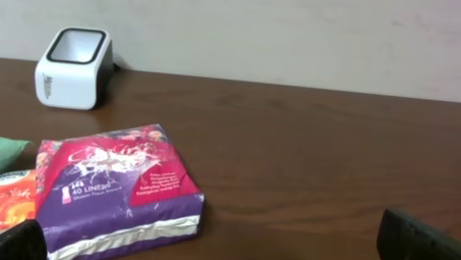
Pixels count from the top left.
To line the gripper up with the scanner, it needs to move 184 millimetres left.
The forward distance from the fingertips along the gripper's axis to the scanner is 374 millimetres.
